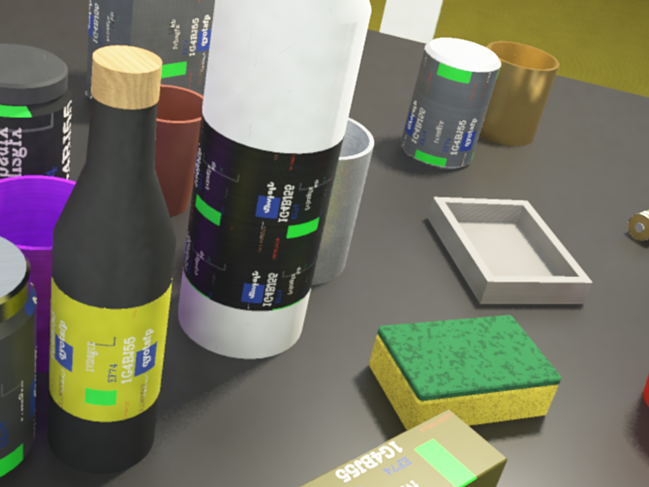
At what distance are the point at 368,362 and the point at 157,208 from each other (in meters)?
0.24

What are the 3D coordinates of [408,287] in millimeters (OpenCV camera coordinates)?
(66, 34, 708)

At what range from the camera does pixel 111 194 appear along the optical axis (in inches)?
16.29

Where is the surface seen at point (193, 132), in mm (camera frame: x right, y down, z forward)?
(-100, -85, 687)

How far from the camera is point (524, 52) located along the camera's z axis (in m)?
1.00

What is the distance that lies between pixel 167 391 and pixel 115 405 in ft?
0.30

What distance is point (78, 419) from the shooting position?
1.555ft

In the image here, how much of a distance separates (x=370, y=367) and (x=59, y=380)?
0.22m

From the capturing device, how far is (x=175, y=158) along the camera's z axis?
694 millimetres

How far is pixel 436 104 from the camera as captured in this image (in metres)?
0.86

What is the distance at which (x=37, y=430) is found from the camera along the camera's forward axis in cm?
51.3

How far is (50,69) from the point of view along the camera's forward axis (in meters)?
0.58

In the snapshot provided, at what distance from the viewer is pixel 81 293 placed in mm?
431

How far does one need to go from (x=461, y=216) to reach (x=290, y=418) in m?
0.31

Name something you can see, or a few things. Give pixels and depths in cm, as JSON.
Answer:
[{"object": "can", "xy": [449, 103], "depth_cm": 85.5}, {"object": "bottle", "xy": [111, 277], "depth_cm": 42.4}, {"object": "mug", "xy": [518, 93], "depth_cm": 94.3}]
